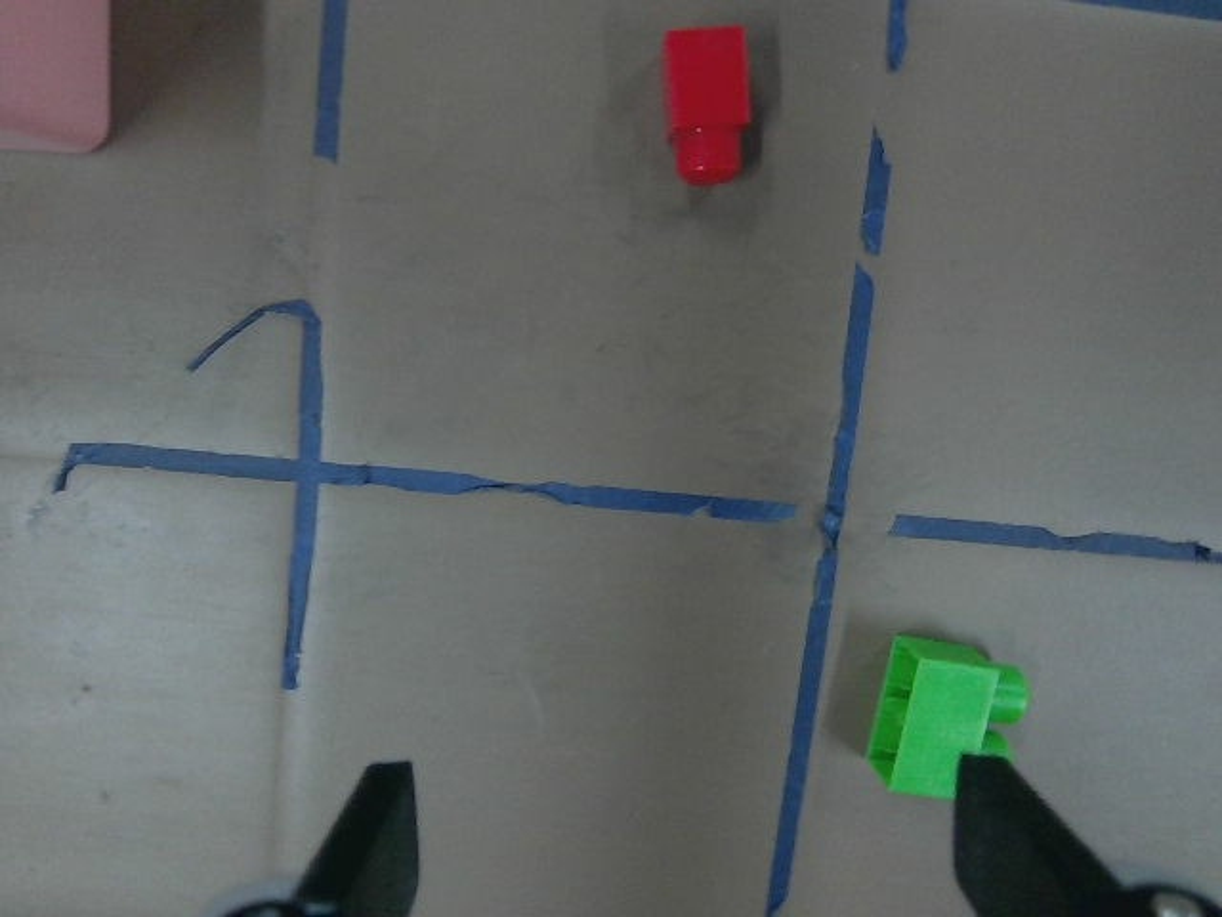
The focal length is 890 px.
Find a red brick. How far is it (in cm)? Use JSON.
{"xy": [707, 96], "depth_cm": 34.9}
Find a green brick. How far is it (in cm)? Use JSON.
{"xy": [938, 719], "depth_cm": 38.8}
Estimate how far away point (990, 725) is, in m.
0.427
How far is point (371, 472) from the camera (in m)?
0.398
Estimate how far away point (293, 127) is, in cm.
37.6
